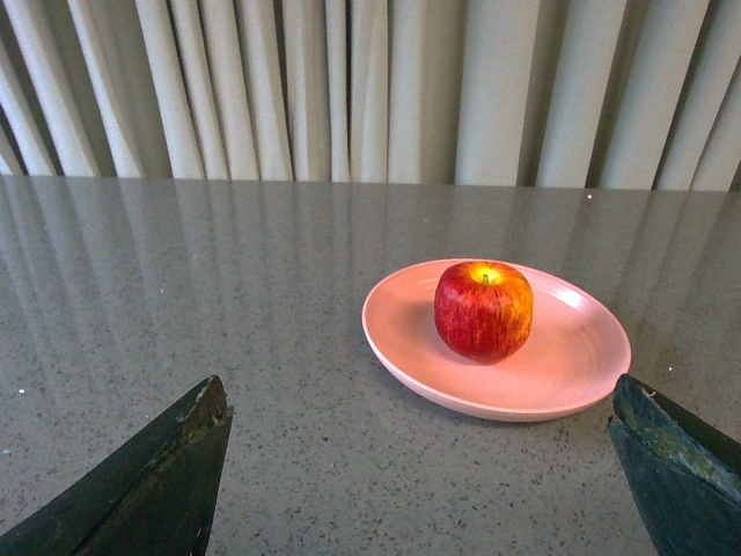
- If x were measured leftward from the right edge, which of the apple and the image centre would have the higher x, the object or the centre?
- the centre
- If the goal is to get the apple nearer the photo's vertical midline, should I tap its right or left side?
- right
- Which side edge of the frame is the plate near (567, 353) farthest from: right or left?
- left
